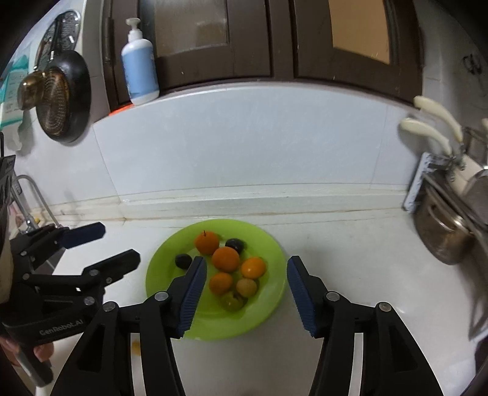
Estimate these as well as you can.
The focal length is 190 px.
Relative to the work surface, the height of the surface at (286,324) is 0.0 cm.
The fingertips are 14.0 cm off the work surface.
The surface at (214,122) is 18.6 cm above the work surface.
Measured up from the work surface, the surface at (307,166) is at 9.9 cm.
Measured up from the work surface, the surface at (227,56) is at 30.7 cm.
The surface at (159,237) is 0.0 cm above the work surface.
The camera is 24.9 cm above the work surface.
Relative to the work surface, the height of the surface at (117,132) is 20.6 cm.
